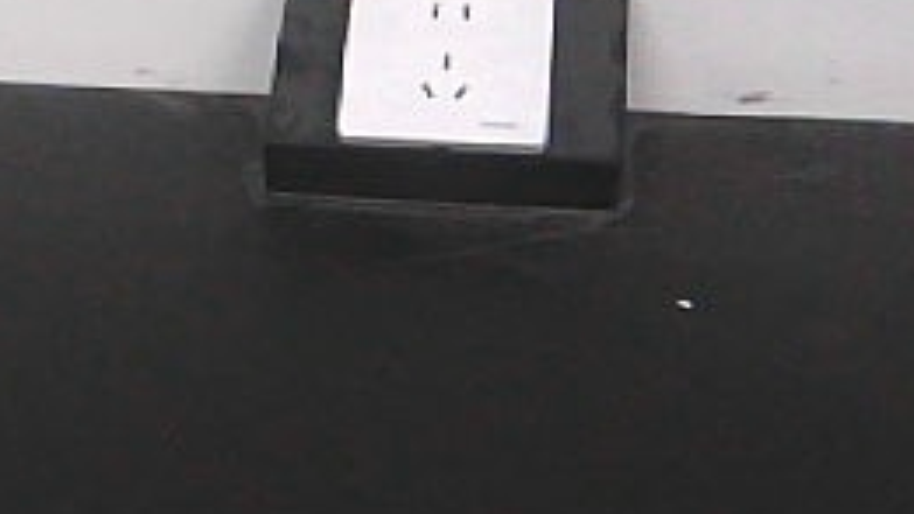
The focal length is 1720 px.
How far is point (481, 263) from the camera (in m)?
0.666
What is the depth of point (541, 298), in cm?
64.4
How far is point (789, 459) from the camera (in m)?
0.562
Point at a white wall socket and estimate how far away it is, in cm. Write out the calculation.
Pixel: (449, 47)
Opposite edges: (346, 48), (552, 62)
Size in pixels = sqrt((552 - 346)^2 + (62 - 48)^2) = 206 px
Physical size: about 8.5 cm
Distance = focal length * physical size / size in pixels = 1720 * 8.5 / 206 = 71.0 cm
